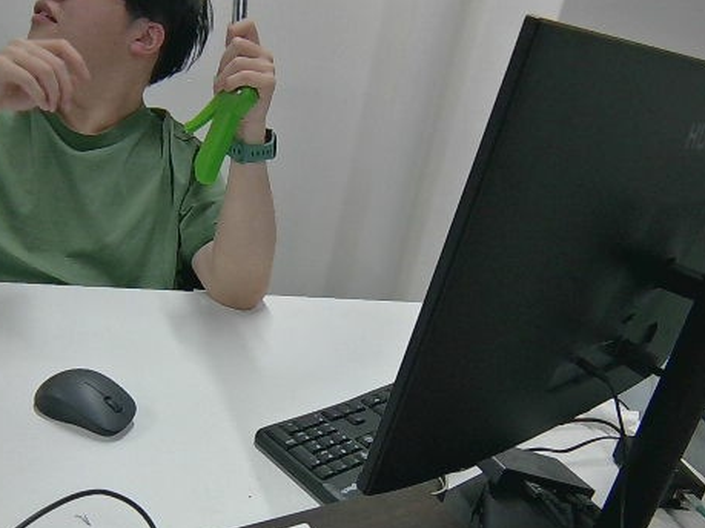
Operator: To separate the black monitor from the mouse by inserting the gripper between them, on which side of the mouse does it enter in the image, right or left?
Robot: right
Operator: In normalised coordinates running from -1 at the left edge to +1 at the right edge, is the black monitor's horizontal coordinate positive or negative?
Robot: positive
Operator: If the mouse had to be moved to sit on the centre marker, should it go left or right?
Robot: right
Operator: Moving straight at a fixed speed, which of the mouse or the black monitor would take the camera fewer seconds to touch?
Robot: the black monitor
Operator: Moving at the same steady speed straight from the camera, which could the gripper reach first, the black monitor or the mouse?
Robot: the black monitor
